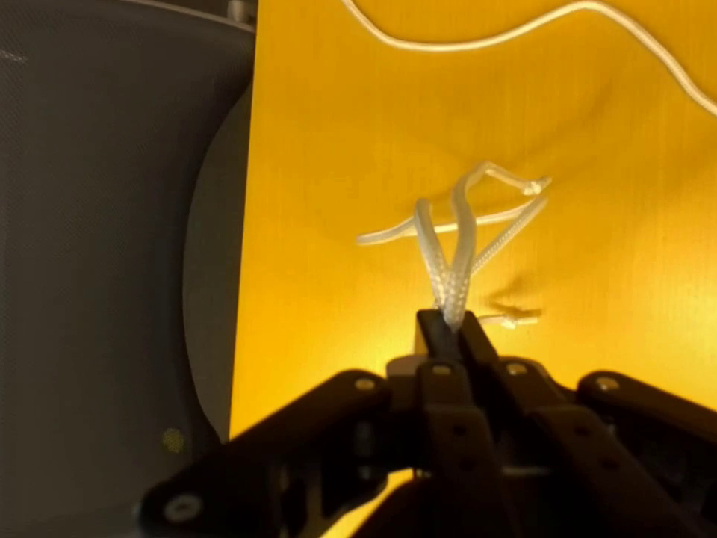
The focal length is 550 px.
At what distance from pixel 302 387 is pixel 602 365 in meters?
0.260

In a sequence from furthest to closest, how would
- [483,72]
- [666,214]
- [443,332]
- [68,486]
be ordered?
[68,486] > [483,72] > [666,214] > [443,332]

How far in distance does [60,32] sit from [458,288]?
386mm

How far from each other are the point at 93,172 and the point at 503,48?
364mm

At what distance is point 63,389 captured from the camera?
1.647ft

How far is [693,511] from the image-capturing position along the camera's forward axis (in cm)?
10.8

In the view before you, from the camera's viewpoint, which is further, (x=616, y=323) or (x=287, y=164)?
(x=287, y=164)

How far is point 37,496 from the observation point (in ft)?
1.522

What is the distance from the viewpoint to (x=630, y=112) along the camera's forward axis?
39.4 centimetres

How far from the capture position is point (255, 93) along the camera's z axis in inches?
19.66

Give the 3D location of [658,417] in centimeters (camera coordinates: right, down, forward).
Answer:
(5.9, 2.9, 10.9)

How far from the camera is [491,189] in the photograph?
43.4 cm

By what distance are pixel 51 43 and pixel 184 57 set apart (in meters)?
0.104

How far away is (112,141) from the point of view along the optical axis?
19.12 inches

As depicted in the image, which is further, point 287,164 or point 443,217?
point 287,164

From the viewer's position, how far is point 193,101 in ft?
1.720

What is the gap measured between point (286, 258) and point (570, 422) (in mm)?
422

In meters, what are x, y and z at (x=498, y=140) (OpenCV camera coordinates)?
(0.108, -0.100, 0.428)

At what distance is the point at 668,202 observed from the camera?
0.392 metres

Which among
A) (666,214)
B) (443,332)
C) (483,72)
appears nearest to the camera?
(443,332)

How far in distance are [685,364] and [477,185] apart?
7.81 inches

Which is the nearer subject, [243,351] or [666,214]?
[666,214]

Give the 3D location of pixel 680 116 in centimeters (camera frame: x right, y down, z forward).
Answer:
(22.2, -10.6, 38.4)
